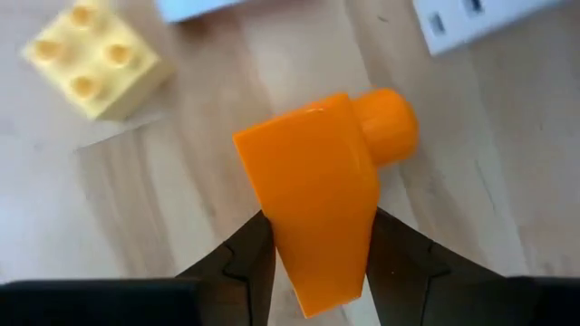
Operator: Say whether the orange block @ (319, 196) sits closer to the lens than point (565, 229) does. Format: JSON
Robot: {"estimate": true}
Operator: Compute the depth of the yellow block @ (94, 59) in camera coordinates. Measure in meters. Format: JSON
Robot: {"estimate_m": 0.097}
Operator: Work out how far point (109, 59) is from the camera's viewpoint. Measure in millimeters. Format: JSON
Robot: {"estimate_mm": 97}
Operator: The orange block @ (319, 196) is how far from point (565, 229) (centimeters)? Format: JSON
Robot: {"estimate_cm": 13.6}
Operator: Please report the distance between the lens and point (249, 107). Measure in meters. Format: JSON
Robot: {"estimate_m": 0.123}
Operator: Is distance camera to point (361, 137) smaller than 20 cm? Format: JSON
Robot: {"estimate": true}
